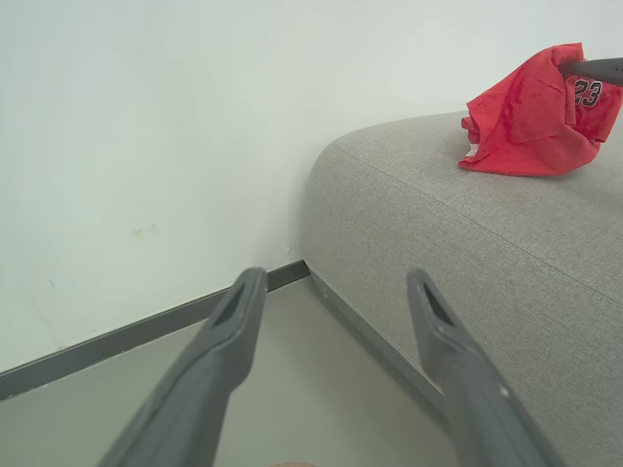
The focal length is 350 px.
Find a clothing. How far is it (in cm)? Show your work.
Position in the image: (539, 123)
Opposite edges: (505, 77), (572, 169)
Size in pixels = sqrt((572 - 505)**2 + (169 - 77)**2) = 114 px
Actual size ~ 13.1 cm
Distance = focal length * actual size / size in pixels = 350 * 13.1 / 114 = 40.2 cm
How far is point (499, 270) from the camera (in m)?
0.360
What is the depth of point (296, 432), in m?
0.501
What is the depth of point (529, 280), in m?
0.342
